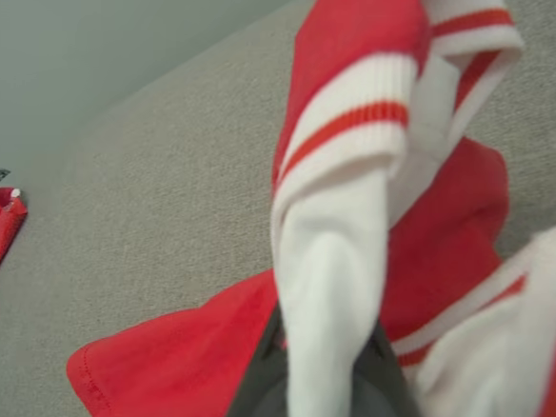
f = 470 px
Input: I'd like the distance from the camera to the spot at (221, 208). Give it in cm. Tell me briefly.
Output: The depth of the spot at (221, 208) is 31 centimeters.
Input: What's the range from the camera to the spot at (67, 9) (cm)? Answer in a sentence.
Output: As far as I can tell, the spot at (67, 9) is 74 centimeters from the camera.
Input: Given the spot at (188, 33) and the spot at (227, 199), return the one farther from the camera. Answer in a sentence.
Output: Measured from the camera, the farther of the spot at (188, 33) and the spot at (227, 199) is the spot at (188, 33).
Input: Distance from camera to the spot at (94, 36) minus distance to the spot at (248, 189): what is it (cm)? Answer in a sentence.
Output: In this image, the spot at (94, 36) is behind the spot at (248, 189) by roughly 48 centimeters.
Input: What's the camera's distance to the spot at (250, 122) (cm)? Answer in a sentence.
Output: In camera coordinates, the spot at (250, 122) has a depth of 33 centimeters.
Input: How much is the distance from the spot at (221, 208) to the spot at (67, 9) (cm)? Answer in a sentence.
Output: The spot at (221, 208) and the spot at (67, 9) sit about 59 centimeters from each other.
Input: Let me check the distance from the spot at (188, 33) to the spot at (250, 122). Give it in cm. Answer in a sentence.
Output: The estimated distance from the spot at (250, 122) to the spot at (188, 33) is 50 centimeters.
